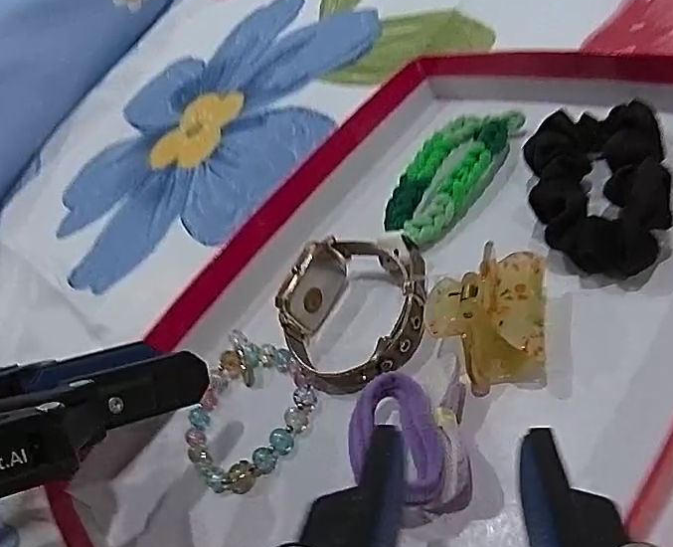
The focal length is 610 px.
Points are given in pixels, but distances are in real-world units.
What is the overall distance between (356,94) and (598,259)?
0.208 m

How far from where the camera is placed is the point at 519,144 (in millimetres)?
258

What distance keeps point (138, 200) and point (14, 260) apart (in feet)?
0.492

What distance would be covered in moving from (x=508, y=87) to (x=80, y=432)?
238 millimetres

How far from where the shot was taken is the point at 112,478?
25.2 cm

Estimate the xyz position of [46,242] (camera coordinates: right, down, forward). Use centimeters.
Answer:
(-23.6, -2.5, 45.5)

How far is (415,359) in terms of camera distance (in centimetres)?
21.1

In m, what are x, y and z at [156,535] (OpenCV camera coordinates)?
(-0.075, 0.101, 0.220)

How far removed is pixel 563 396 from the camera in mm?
170

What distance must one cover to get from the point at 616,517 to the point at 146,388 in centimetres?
15.0

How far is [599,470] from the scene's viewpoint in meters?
0.149

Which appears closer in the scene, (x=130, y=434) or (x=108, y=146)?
(x=130, y=434)

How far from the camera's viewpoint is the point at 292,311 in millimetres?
242

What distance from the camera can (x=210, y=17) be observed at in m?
0.545

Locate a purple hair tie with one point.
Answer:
(414,450)

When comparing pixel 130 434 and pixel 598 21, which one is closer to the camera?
pixel 130 434

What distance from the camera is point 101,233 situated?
414 mm

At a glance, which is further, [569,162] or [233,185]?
[233,185]
